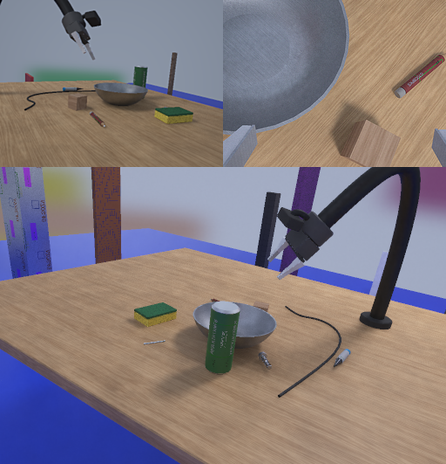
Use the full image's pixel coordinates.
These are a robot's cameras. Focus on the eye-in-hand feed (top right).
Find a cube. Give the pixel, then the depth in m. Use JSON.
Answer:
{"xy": [370, 146], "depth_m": 0.230}

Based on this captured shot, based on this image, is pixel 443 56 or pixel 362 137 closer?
pixel 362 137

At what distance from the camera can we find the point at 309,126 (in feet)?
0.862

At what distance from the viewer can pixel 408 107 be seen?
292 millimetres

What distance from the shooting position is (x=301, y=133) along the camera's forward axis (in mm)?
260

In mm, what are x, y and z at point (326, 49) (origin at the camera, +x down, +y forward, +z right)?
(-36, 255, -8)

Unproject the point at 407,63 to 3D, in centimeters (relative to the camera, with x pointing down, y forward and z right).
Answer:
(-2.6, 30.6, 9.5)

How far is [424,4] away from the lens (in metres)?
0.333

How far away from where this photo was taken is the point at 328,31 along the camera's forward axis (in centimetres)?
25.8

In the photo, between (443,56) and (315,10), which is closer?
(315,10)

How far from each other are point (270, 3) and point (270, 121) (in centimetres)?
14.3

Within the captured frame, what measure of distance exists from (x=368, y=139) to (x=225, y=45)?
0.181 m

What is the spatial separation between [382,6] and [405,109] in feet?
0.463

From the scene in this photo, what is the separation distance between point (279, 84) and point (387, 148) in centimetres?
13.2

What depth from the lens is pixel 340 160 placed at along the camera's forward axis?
261mm

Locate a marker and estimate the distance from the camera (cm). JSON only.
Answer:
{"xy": [420, 76], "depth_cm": 29.3}

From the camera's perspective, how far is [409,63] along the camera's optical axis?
30.6cm

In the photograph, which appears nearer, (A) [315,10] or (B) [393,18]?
(A) [315,10]

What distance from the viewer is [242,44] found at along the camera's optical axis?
0.870ft

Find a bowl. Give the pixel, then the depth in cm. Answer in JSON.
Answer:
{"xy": [271, 53], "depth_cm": 26.9}
